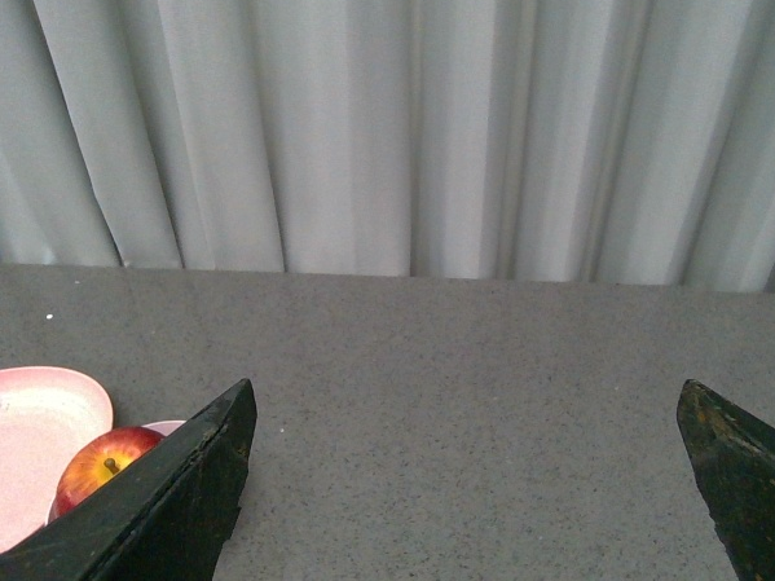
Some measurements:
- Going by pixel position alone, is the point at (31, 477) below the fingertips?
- Yes.
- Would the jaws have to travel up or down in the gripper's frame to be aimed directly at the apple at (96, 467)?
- Down.
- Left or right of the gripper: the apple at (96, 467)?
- Left.
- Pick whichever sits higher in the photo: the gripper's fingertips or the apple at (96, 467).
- The gripper's fingertips.
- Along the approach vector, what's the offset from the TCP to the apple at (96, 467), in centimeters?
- About 14.2 centimeters.
